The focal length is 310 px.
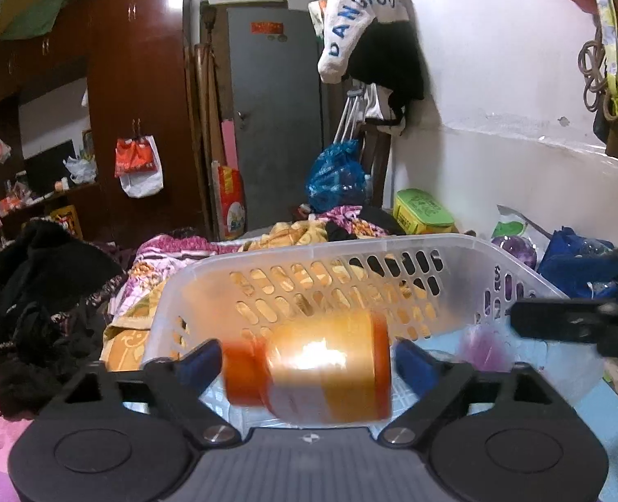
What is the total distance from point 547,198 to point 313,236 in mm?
811

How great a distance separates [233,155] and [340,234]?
1.653 meters

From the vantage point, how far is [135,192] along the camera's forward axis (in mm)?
1962

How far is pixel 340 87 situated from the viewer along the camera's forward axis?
2.238 metres

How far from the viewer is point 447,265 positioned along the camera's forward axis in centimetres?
27.6

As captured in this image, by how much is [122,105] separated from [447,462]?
8.053ft

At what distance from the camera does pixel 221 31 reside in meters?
2.032

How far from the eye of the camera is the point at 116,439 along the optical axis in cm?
4.9

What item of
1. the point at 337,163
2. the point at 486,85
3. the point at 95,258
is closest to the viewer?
the point at 486,85

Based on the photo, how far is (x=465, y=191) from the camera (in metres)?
1.044

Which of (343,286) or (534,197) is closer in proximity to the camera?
(343,286)

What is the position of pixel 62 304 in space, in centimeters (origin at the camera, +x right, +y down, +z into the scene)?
(-82.9, 15.9, 76.9)

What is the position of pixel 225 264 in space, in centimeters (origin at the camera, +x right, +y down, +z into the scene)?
(-6.6, 1.0, 23.4)

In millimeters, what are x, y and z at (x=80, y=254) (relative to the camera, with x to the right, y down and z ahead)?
(-907, -5, 969)

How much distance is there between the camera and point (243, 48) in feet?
6.773

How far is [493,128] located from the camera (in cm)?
83.9

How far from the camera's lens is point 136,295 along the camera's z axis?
0.840 meters

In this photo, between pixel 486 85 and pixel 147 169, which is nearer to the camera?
pixel 486 85

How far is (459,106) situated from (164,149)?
1912 mm

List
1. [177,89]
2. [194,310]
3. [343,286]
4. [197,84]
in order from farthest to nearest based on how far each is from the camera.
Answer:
[197,84], [177,89], [343,286], [194,310]

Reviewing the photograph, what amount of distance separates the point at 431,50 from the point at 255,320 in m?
1.321

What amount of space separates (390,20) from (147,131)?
68.80 inches

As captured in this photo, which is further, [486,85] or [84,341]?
[486,85]
